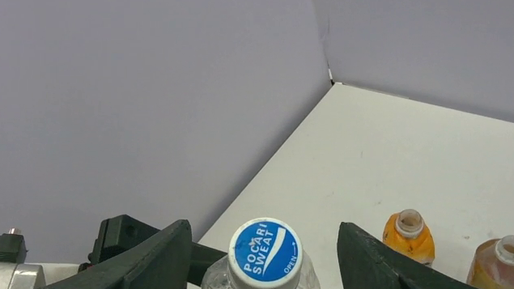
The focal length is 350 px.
- In the camera's image, would moving the orange bottle at 407,237 straight to the left head it toward the white cap at 264,253?
- Yes
- Which of the white cap at 264,253 or the orange bottle at 407,237 could the wrist camera touch with a longer straight move?
- The orange bottle
- To move the small pale bottle at 505,267 off the picture by the shortest route, should it be slid right or left?
- Right
- In the camera image, which way should you not move to go from the orange bottle at 407,237 toward the white cap at 264,253, left or right?
- Right
- Does the right side of the frame lie nearer to the small pale bottle at 505,267 than the left side does?
- Yes
